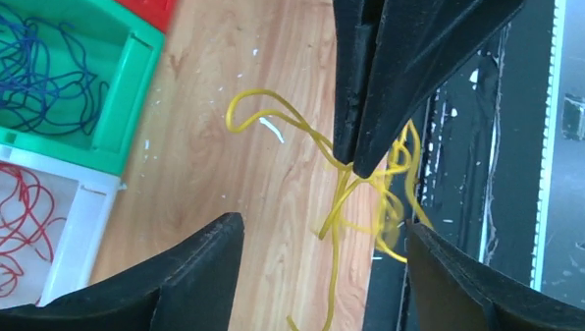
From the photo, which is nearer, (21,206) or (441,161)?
(21,206)

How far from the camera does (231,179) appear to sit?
375 millimetres

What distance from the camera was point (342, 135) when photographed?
0.418ft

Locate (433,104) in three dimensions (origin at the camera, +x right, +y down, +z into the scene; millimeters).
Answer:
(137, -59, 403)

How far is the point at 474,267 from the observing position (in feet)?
0.324

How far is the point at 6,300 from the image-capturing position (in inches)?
13.23

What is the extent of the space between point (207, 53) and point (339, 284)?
0.237 metres

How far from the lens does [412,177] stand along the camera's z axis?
1.285ft

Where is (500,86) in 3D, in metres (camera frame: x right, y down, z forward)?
(0.205, -0.078, 0.404)

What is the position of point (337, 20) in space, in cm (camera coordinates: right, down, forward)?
(1.2, -3.8, 11.2)

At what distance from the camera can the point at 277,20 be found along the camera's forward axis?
1.310 ft

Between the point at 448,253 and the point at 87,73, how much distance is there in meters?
0.351

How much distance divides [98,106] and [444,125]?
309mm

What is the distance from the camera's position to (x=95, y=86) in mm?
370

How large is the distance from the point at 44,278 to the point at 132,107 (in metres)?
0.151

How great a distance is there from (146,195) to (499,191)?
0.322m

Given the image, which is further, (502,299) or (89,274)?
(89,274)

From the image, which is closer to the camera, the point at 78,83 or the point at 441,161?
the point at 78,83

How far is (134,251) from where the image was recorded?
360 millimetres

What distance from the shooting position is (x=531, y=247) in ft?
1.267

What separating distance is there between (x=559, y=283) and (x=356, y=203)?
21.4 cm

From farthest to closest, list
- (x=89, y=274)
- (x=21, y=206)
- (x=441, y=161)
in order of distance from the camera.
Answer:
1. (x=441, y=161)
2. (x=21, y=206)
3. (x=89, y=274)

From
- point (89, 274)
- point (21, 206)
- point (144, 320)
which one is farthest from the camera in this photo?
point (21, 206)
